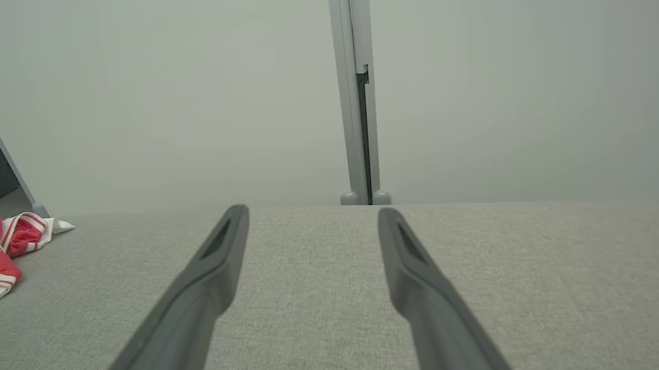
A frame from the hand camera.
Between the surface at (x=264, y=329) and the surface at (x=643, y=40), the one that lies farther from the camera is the surface at (x=643, y=40).
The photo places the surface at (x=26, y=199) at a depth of 64.7 inches.
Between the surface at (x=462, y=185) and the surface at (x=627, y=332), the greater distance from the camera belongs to the surface at (x=462, y=185).
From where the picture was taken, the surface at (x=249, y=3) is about 23.5 inches away.
